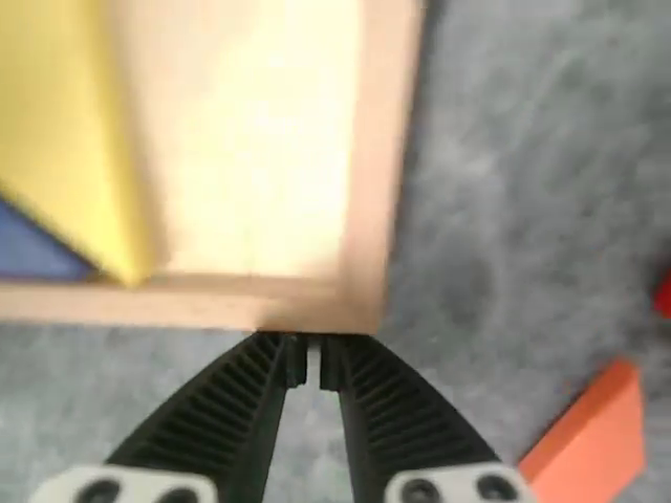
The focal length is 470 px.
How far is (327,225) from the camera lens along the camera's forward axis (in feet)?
0.360

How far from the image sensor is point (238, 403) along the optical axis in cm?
9.2

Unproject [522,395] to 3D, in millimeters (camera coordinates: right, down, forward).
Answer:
(49, 39, 130)

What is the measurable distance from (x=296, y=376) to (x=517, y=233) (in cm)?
6.2

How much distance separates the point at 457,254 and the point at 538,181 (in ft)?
0.079

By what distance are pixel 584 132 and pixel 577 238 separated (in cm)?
2.5

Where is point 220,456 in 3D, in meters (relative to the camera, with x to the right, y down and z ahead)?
(-0.021, 0.035, 0.081)

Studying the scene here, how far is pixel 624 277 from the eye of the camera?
0.116m

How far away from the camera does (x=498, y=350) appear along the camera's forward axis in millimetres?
124

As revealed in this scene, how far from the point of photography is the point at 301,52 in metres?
0.095

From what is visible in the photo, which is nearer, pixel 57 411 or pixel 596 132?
pixel 596 132

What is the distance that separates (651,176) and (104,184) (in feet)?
0.395

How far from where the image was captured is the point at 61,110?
97mm

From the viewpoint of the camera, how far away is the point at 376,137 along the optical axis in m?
0.099

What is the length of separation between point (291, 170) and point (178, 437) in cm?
5.8

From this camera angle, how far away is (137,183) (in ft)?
0.351

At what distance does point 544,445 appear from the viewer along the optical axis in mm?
133

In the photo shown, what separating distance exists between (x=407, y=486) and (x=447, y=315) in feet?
0.175

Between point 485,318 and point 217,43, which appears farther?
point 485,318

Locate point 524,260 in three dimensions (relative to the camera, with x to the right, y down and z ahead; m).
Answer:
(0.043, 0.002, 0.114)

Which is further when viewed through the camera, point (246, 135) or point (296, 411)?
point (296, 411)
